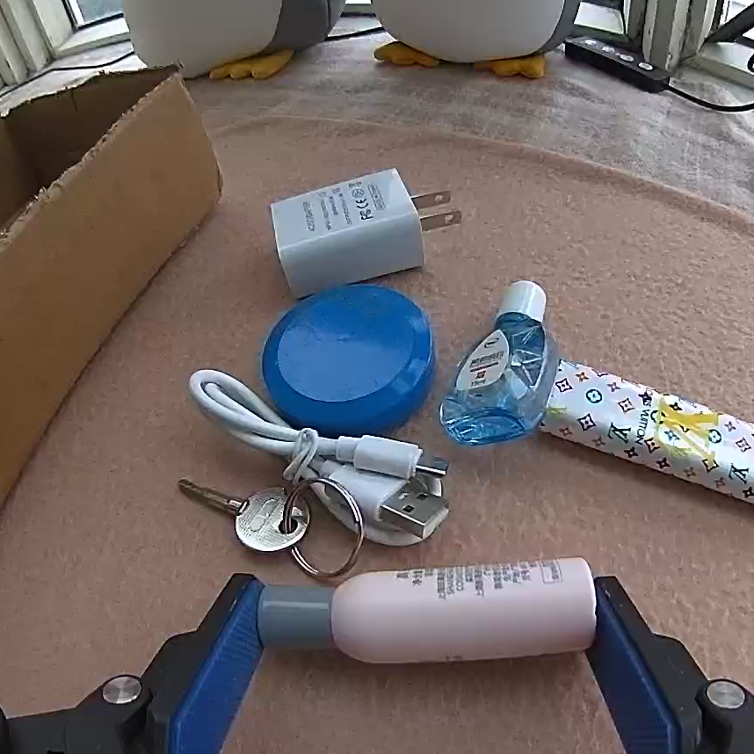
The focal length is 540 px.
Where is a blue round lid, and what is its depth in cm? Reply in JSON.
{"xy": [350, 358], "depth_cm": 14.6}
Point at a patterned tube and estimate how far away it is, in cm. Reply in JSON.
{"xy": [679, 442], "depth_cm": 13.0}
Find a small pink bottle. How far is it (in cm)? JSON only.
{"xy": [464, 609], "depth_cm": 10.4}
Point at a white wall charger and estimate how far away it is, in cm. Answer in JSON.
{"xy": [345, 244], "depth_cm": 16.1}
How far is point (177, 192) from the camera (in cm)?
17.6
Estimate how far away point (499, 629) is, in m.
0.10
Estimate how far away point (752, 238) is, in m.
0.18
